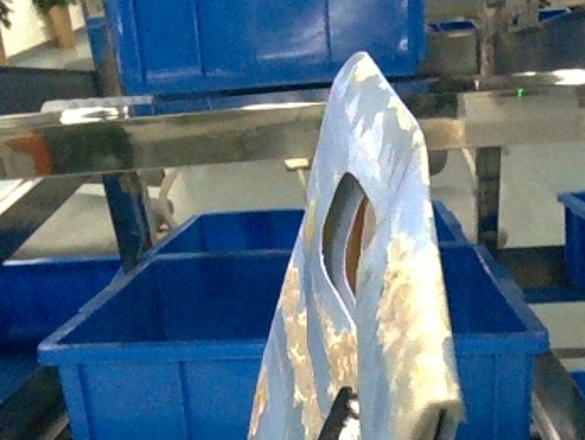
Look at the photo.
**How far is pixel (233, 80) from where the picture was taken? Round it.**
I'd estimate 0.73 meters.

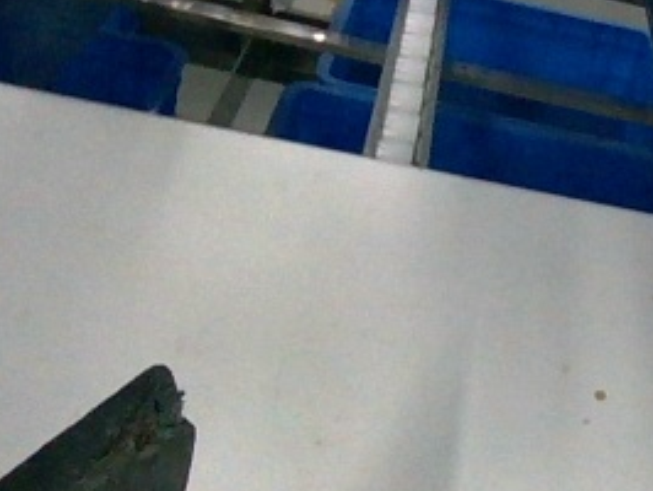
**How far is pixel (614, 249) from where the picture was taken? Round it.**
I'd estimate 0.46 meters.

